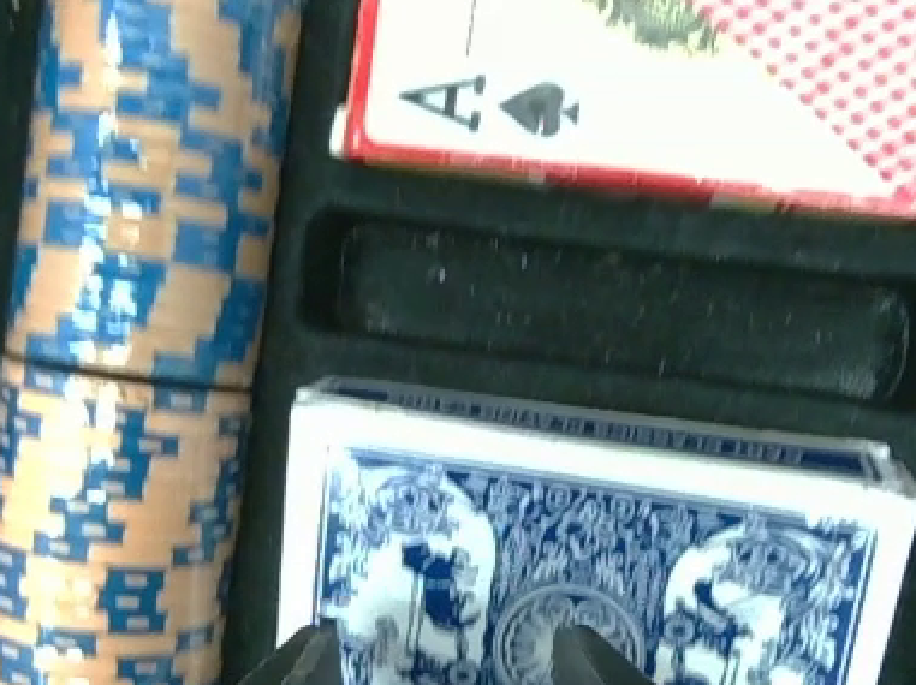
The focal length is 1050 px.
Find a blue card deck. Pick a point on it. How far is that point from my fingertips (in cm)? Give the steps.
Where the fingertips would meet: at (447, 641), depth ≈ 14.6 cm
Blue card deck: at (498, 520), depth ≈ 15.3 cm
Ahead = object depth − fingertip depth = 15.3 − 14.6 = 0.7 cm
Right of the fingertips ≈ 0.7 cm
Down from the fingertips ≈ -1.6 cm
Total distance = √(ahead² + right² + down²) = √(0.7² + 0.7² + (-1.6)²) = 1.9 cm
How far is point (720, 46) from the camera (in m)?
0.156
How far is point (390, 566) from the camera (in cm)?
15.8
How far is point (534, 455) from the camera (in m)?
0.149
